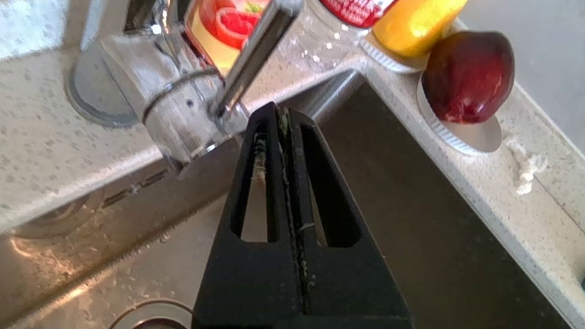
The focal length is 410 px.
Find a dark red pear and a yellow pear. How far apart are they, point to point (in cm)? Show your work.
Dark red pear: at (467, 76), depth ≈ 36.0 cm
Yellow pear: at (422, 13), depth ≈ 37.6 cm
Offset in the image plane ≈ 6.9 cm
Depth offset = 37.6 - 36.0 = 1.6 cm
Distance = √(offset in the image plane² + depth offset²) = √(6.9² + 1.6²) = 7.1 cm
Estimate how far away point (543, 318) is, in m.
0.364
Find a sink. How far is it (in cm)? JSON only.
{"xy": [407, 238], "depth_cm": 43.3}
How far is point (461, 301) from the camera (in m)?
0.415
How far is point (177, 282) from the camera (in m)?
0.398
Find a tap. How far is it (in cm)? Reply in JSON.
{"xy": [170, 91], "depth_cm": 17.9}
